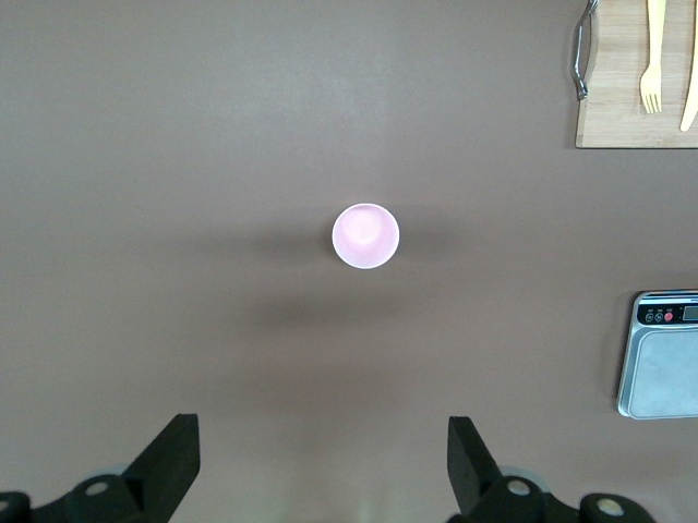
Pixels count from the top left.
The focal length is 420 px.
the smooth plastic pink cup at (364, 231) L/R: right
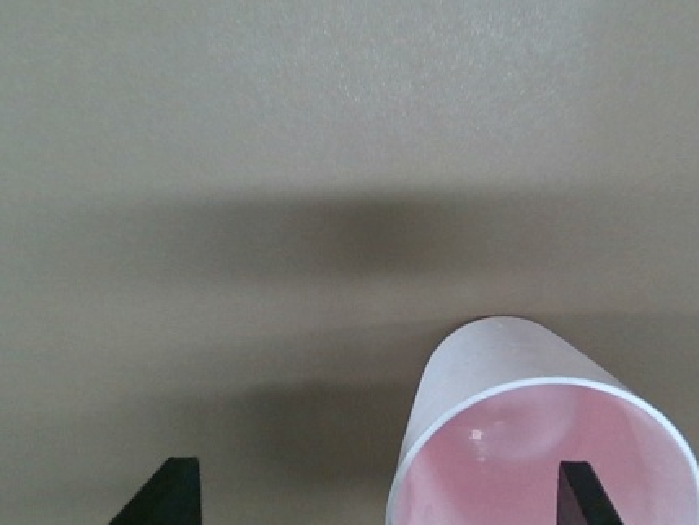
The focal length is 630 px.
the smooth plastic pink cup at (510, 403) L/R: right
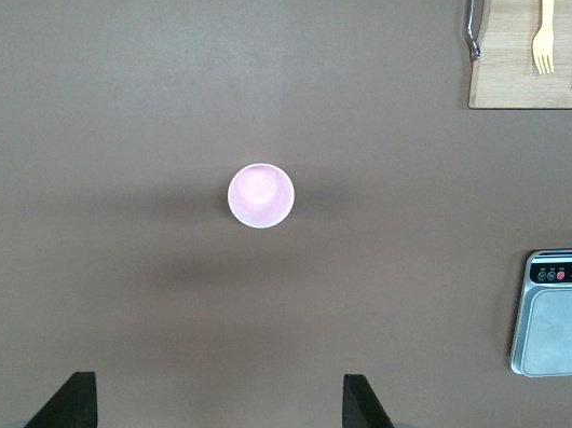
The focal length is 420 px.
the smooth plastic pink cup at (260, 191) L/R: right
